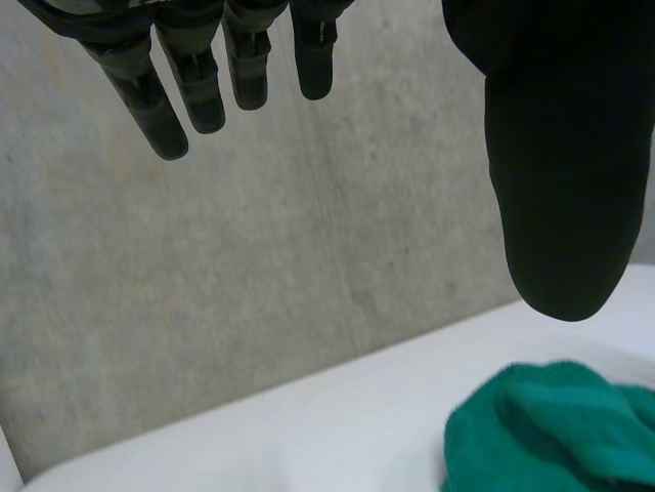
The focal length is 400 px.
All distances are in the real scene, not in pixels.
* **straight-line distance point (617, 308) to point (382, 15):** 26 inches
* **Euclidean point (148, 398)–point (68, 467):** 6 inches
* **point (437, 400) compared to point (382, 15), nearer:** point (437, 400)
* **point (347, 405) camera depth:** 24 inches
